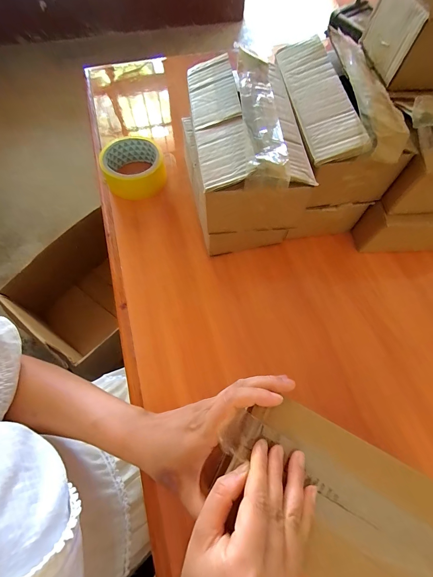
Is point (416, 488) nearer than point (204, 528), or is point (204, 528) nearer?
point (204, 528)

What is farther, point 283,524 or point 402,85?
point 402,85

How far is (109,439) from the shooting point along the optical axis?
26.9 centimetres

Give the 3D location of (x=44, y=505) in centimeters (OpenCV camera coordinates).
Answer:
(-12.9, 16.3, 20.8)

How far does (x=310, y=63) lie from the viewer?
0.344 meters

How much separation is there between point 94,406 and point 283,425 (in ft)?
0.644

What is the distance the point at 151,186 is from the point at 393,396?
44.4 centimetres

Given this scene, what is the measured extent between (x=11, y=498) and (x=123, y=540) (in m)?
0.205

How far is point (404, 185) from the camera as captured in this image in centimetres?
32.2

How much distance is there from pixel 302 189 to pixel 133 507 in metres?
0.434

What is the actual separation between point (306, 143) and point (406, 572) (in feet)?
1.261

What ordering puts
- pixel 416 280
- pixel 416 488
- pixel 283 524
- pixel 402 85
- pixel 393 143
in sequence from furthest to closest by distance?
1. pixel 416 280
2. pixel 402 85
3. pixel 393 143
4. pixel 416 488
5. pixel 283 524

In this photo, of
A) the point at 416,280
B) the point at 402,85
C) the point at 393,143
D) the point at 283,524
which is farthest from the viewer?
the point at 416,280

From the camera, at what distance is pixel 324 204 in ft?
1.133

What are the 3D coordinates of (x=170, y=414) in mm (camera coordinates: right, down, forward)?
(-46, 127, 278)

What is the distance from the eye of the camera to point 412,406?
338mm

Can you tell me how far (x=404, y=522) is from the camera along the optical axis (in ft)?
0.730

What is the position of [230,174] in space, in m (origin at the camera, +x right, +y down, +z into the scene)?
(0.014, -0.109, 0.265)

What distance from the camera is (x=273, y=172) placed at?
25.6cm

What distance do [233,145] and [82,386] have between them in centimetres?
31.2

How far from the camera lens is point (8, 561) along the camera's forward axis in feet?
0.552

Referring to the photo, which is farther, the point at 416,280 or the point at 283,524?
the point at 416,280

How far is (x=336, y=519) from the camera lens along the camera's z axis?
224 mm
